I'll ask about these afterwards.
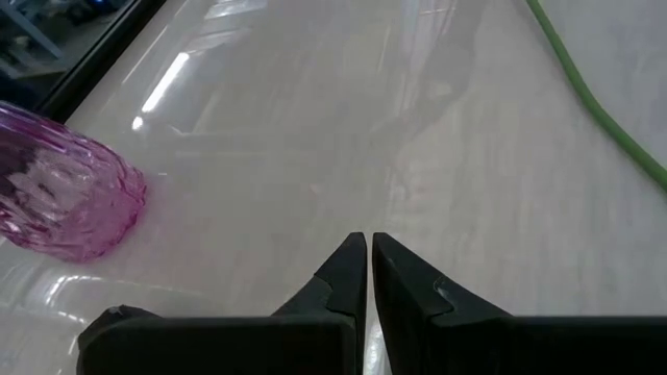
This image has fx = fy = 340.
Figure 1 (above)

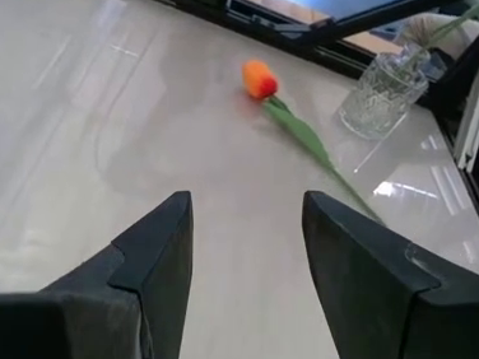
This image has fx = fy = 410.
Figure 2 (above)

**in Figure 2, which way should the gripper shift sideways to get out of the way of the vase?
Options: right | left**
left

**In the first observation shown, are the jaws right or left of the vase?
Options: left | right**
right

